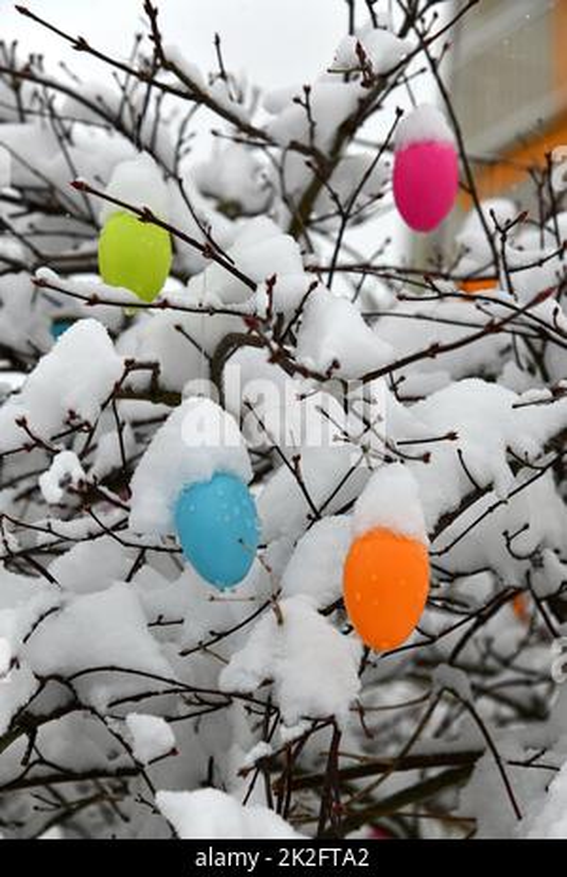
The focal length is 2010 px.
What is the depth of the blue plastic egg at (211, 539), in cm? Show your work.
Edges: (222, 473), (222, 591)
Physical span ~ 6.3 cm
Span in pixels = 591 - 473 = 118 px
Depth = focal length * physical span / span in pixels = 2010 * 6.3 / 118 = 107.3 cm
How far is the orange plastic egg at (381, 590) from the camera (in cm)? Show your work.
Edges: (384, 528), (384, 652)
Physical span ~ 6.4 cm
Span in pixels = 652 - 528 = 124 px
Depth = focal length * physical span / span in pixels = 2010 * 6.4 / 124 = 103.7 cm
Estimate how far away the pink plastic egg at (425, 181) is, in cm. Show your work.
Edges: (424, 141), (424, 233)
Physical span ~ 6.2 cm
Span in pixels = 233 - 141 = 92 px
Depth = focal length * physical span / span in pixels = 2010 * 6.2 / 92 = 135.5 cm
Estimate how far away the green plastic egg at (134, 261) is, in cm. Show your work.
Edges: (98, 240), (169, 272)
Physical span ~ 4.8 cm
Span in pixels = sqrt((169 - 98)**2 + (272 - 240)**2) = 78 px
Depth = focal length * physical span / span in pixels = 2010 * 4.8 / 78 = 123.7 cm
